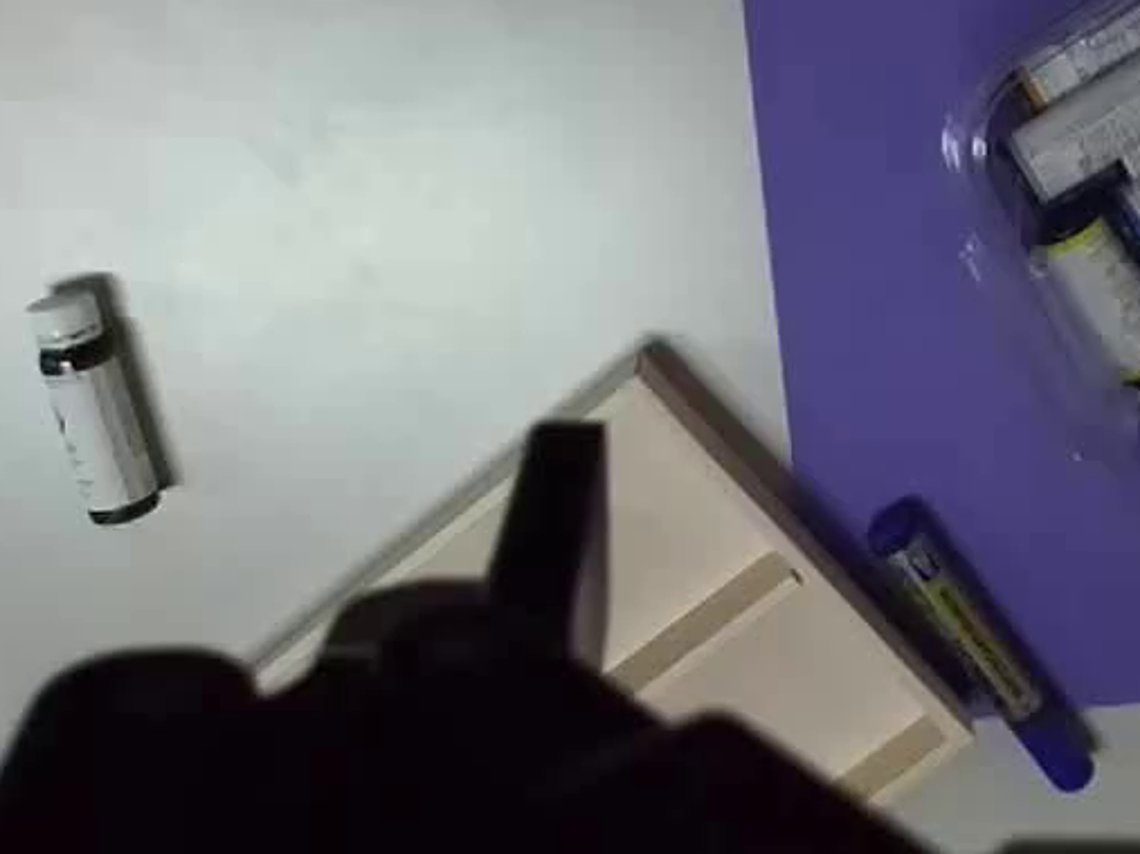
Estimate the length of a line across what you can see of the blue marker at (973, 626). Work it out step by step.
True span ≈ 12.6 cm
Edges: (884, 511), (1089, 776)
Apparent span = √((1089 − 884)² + (776 − 511)²) = 335 px
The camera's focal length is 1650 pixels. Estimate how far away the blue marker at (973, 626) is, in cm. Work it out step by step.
Depth = focal length × true span / apparent span = 1650 × 12.6 / 335 = 62.1 cm
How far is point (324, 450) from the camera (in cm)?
57.6
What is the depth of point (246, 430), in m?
0.573
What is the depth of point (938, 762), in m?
0.585
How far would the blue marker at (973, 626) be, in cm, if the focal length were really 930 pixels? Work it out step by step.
Depth = focal length × true span / apparent span = 930 × 12.6 / 335 = 35.0 cm
